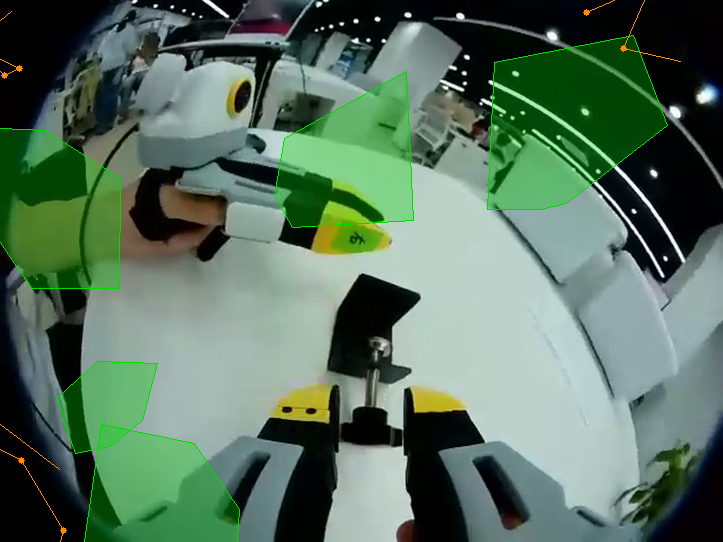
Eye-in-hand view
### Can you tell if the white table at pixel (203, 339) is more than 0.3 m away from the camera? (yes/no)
No

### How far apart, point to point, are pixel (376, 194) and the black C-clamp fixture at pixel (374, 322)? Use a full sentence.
The vector from pixel (376, 194) to the black C-clamp fixture at pixel (374, 322) has a length of 0.246 m.

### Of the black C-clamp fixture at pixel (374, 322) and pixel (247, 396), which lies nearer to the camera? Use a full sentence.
Weighing the black C-clamp fixture at pixel (374, 322) against pixel (247, 396) for camera distance, the nearer is pixel (247, 396).

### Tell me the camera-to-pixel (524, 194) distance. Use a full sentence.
Along the camera's viewing axis, pixel (524, 194) is 0.607 m out.

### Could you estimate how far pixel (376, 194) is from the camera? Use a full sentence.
The distance from the camera to pixel (376, 194) is 0.365 m.

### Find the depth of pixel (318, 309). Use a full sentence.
Relative to the camera, pixel (318, 309) sits at a depth of 0.189 m.

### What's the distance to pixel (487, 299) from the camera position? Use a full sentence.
Pixel (487, 299) sits 0.314 m from the camera.

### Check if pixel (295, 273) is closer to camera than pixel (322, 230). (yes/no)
No

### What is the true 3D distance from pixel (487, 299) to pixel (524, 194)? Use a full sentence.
The segment joining pixel (487, 299) and pixel (524, 194) has a length of 0.507 m.

